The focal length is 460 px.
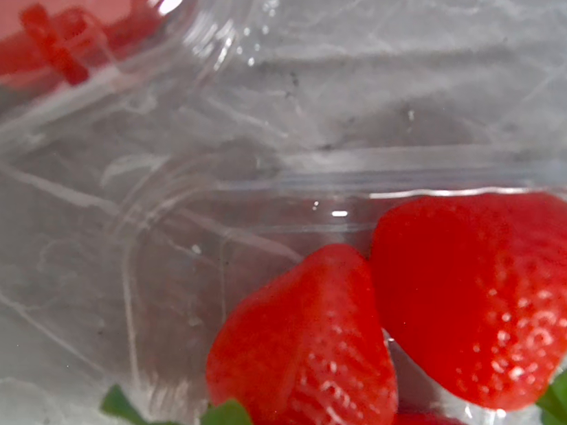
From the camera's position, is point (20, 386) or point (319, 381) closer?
point (319, 381)

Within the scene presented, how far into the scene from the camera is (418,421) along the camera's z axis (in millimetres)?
105

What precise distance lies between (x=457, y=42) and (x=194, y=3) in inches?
2.17

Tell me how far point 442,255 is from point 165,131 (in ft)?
0.202

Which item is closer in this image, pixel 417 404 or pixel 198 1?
pixel 198 1

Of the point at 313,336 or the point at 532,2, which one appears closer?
the point at 313,336

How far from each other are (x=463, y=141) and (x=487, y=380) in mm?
48

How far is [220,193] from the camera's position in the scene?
0.342 ft

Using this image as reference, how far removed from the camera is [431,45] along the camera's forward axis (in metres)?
0.103

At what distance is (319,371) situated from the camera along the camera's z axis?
8.1 centimetres

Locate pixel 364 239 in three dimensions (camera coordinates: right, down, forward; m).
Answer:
(0.018, 0.006, 0.110)

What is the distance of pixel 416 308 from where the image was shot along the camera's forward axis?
0.092 meters

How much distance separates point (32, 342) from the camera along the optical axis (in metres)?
0.107

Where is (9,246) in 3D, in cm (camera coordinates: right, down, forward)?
(-6.4, 0.7, 10.2)

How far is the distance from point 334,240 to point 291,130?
26 millimetres

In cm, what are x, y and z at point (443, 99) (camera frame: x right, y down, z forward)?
(3.4, -2.2, 10.5)

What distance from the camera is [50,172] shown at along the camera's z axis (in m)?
0.100

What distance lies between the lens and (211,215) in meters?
0.105

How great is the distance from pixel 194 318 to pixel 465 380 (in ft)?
0.198

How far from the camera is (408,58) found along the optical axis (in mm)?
103

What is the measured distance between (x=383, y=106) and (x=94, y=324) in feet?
0.270
